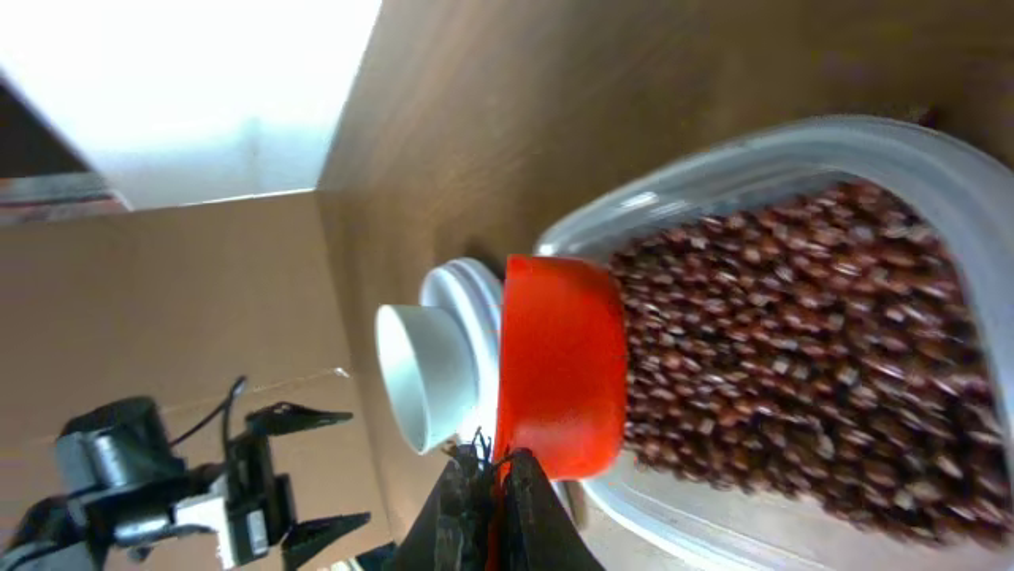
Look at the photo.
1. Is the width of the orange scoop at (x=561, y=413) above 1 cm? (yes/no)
Yes.
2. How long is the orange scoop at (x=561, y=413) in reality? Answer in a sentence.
I'd guess 5.1 cm.
